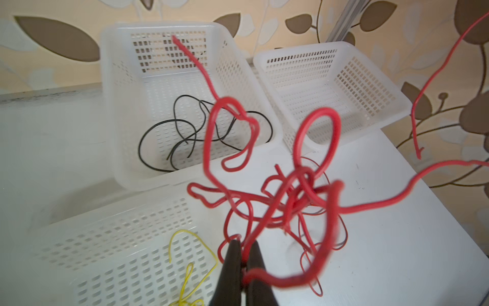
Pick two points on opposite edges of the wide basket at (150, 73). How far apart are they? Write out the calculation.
Actual size ~ 26.2 cm
Opposite edges: (107, 110), (262, 91)
Size in pixels = sqrt((262 - 107)**2 + (110 - 91)**2) = 156 px
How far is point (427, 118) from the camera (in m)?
0.473
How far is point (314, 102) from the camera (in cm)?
50.8
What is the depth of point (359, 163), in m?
0.442
